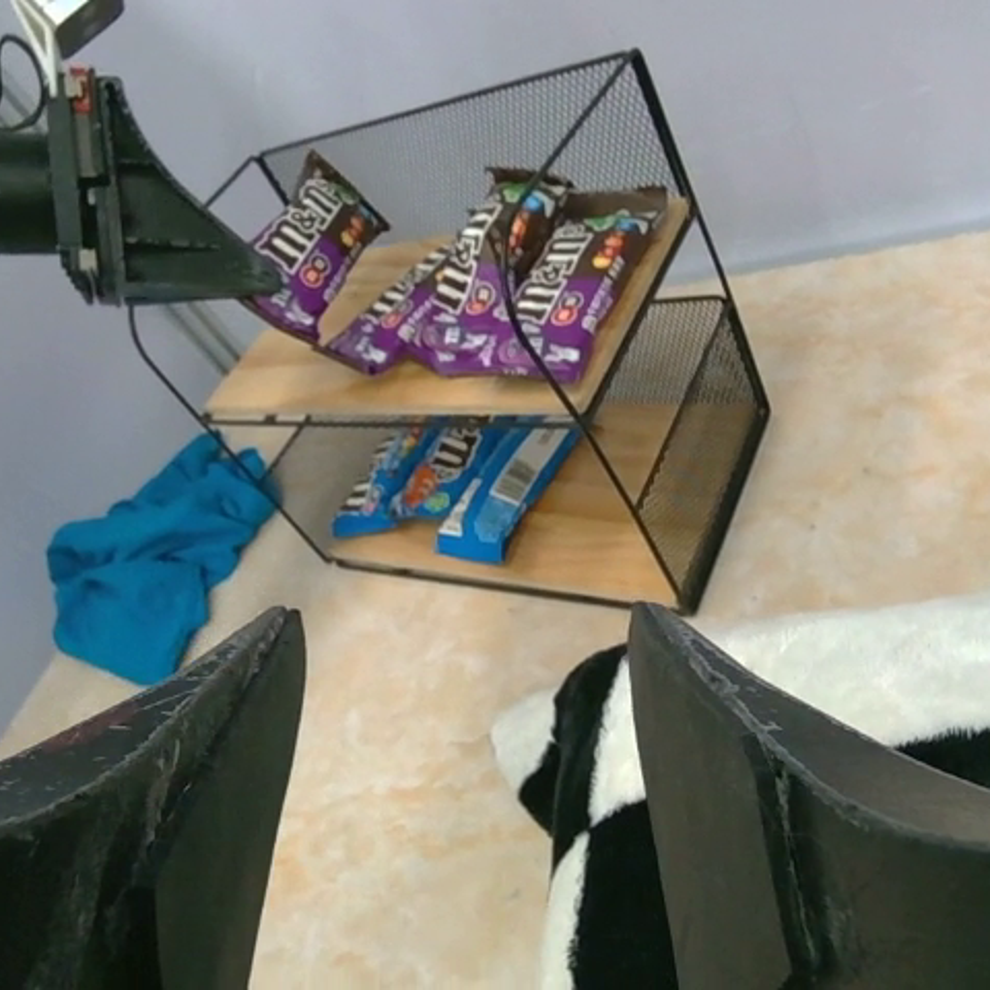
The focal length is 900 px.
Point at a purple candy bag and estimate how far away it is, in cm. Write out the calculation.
Position in the image: (326, 225)
Endpoints: (270, 223), (348, 273)
Apparent size = √((348 − 270)² + (273 − 223)²) = 93 px
Actual size ≈ 5.1 cm
Depth = focal length × actual size ÷ apparent size = 900 × 5.1 ÷ 93 = 49.4 cm
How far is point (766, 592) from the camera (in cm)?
49.0
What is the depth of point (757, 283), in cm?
66.0
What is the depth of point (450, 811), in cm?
49.5
